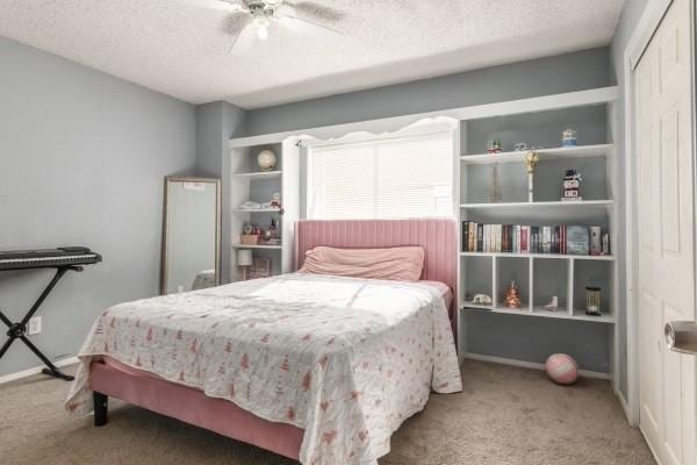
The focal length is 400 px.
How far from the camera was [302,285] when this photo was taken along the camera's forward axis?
9.76ft

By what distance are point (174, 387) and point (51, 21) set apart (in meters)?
2.59

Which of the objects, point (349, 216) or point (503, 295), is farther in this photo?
point (349, 216)

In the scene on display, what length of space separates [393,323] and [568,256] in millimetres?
1600

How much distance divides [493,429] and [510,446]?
0.58 ft

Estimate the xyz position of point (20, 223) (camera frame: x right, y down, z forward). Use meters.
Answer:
(-2.48, -0.07, 2.99)

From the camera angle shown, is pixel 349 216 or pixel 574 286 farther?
pixel 349 216

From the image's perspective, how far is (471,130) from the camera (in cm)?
346

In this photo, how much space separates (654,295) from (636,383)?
657 millimetres

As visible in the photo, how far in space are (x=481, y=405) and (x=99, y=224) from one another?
11.2ft

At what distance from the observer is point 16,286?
2988mm

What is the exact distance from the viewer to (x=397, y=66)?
3.42m

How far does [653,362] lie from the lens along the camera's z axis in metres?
1.94

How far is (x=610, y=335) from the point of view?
2.91 meters

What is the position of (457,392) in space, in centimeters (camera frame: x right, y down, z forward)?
(73, 108, 267)

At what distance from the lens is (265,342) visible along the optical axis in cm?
168

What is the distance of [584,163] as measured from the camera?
10.1ft

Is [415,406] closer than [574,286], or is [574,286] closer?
[415,406]

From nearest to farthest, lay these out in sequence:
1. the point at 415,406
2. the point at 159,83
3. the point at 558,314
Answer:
the point at 415,406
the point at 558,314
the point at 159,83

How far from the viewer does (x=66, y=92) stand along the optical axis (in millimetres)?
3291

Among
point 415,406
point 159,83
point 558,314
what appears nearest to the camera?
point 415,406

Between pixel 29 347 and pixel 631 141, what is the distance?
4179mm

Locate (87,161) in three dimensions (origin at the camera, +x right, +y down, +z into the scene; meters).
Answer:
(-2.25, -0.62, 3.43)
